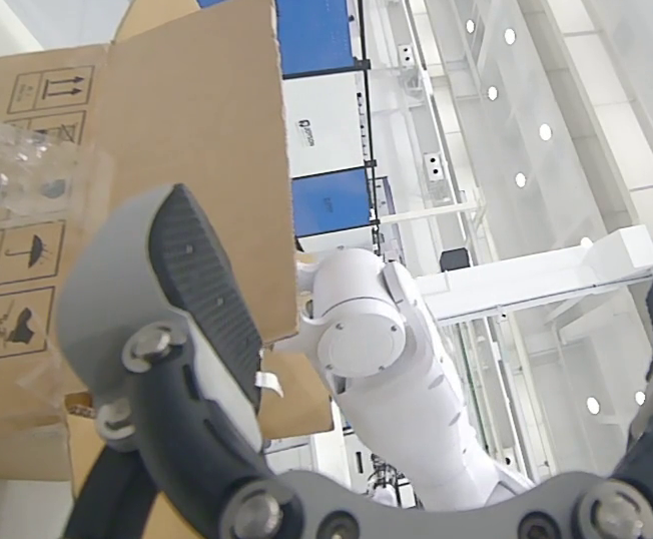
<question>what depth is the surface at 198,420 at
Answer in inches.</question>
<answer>3.2 inches</answer>
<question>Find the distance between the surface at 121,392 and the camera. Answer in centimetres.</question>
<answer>9.3 centimetres</answer>
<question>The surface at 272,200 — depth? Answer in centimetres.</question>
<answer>25.6 centimetres</answer>
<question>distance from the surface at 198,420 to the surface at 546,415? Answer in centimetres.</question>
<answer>735.5 centimetres</answer>
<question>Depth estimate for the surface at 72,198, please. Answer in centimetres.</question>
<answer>29.3 centimetres</answer>
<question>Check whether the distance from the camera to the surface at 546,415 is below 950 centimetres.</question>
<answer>yep</answer>
